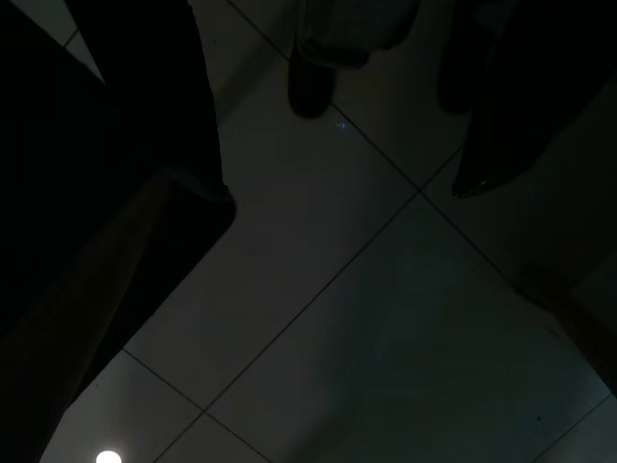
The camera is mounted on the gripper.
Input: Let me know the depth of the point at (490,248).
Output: 0.670 m
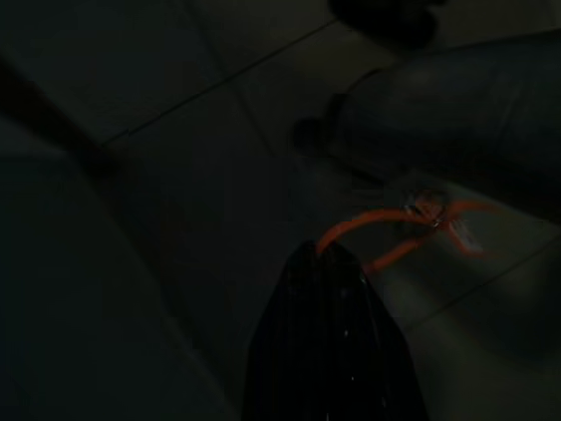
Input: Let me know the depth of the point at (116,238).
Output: 0.607 m
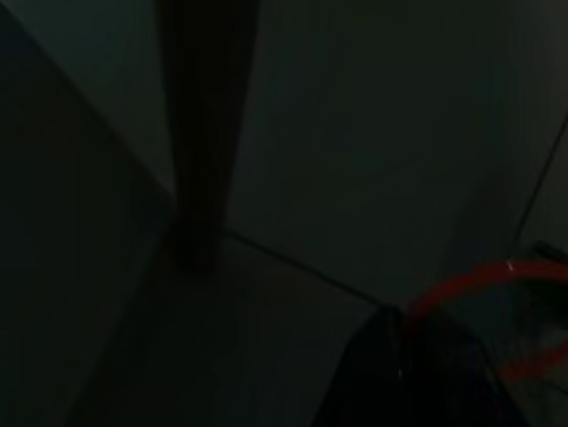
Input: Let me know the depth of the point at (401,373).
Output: 0.085 m
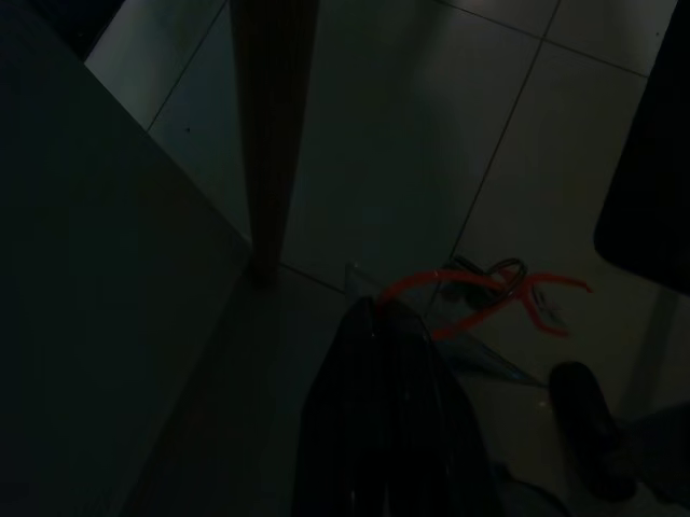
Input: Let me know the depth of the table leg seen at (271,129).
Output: 0.304 m
